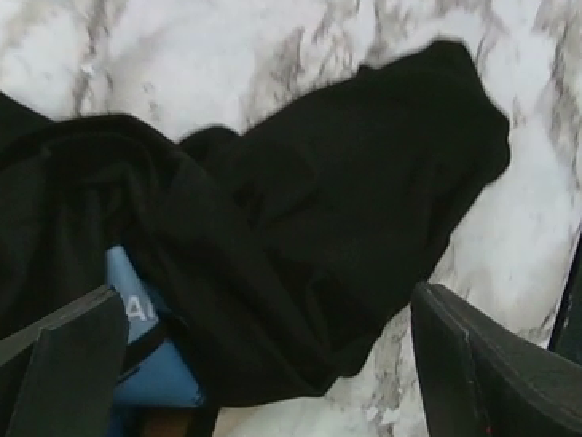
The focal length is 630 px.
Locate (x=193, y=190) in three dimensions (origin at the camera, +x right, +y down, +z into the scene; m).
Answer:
(-0.042, -0.012, 0.269)

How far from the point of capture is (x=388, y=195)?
1.080 feet

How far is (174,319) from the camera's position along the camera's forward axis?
283 millimetres

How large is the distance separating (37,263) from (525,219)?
276 millimetres

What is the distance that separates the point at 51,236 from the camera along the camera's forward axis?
0.843 feet

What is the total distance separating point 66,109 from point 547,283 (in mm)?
300

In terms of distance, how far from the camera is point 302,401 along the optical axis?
1.104ft

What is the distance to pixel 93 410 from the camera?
125 millimetres

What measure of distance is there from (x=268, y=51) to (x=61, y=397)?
30.6 cm

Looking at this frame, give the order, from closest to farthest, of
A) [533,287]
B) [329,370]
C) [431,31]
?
1. [329,370]
2. [533,287]
3. [431,31]

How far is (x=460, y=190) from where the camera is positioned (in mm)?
348

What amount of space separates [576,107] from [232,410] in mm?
285

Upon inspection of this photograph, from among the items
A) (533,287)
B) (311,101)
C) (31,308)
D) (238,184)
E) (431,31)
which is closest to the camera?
(31,308)

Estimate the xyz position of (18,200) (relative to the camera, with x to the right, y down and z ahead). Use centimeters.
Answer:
(-11.2, -0.7, 25.7)

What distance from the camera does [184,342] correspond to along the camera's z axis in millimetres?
283

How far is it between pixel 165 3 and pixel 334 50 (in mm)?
107

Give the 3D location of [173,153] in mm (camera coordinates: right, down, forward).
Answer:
(-53, -29, 281)

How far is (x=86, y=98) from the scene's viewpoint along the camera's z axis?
1.189ft

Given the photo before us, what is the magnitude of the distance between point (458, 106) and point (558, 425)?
1.025 feet

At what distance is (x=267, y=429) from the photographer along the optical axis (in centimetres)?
33.1

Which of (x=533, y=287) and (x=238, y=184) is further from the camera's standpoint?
(x=533, y=287)

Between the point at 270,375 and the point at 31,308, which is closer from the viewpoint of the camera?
the point at 31,308

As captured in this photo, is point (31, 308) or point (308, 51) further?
point (308, 51)
